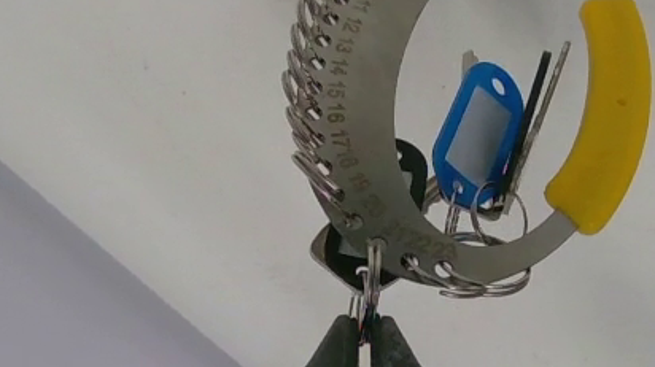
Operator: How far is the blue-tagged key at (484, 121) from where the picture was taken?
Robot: Somewhere near 7 inches.
